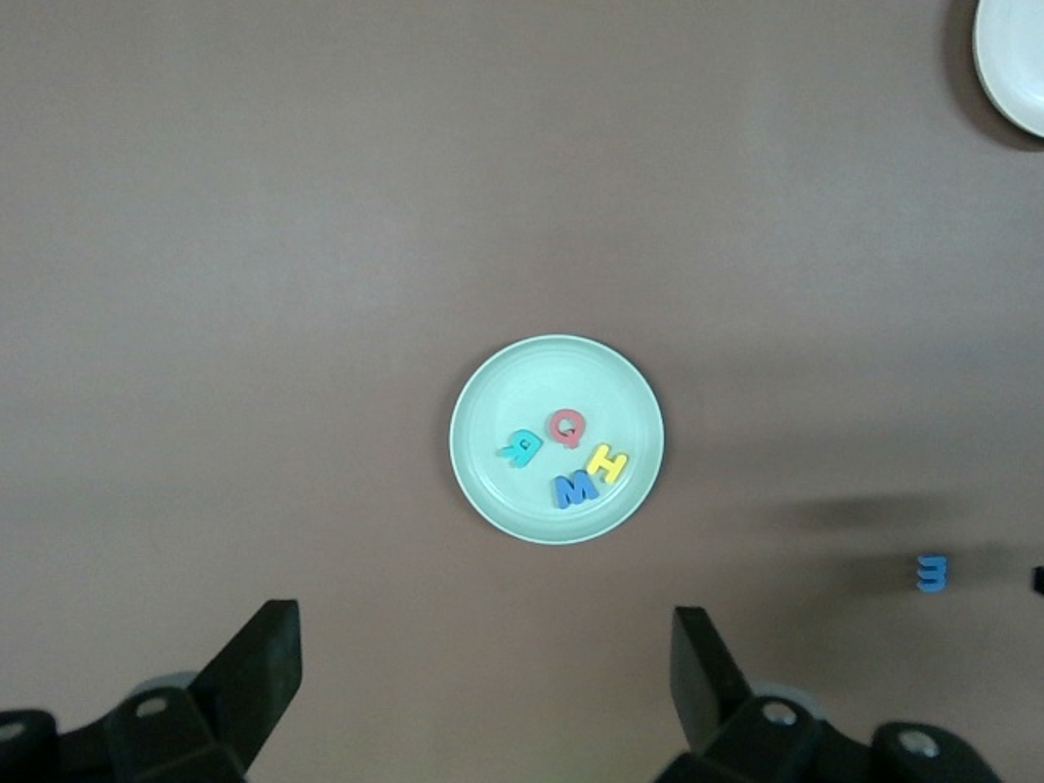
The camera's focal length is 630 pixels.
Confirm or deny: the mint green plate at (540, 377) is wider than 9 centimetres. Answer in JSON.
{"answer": true}
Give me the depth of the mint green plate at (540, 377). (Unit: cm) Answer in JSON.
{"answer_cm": 60.1}
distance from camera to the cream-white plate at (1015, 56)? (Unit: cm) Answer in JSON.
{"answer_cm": 55.3}
